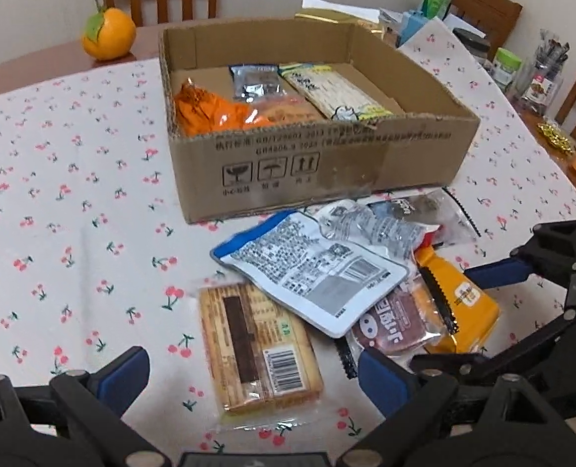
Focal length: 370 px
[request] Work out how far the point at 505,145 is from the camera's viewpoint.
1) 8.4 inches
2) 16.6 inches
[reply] 2
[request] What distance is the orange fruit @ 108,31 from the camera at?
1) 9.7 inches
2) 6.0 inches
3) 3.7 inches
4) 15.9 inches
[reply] 4
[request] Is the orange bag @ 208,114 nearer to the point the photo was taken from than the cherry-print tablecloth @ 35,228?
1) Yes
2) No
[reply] 2
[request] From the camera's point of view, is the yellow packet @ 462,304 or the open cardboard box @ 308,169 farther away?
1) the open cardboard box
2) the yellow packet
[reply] 1
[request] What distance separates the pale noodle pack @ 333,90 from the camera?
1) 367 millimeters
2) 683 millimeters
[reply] 1
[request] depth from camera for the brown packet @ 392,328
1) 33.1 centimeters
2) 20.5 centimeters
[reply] 2
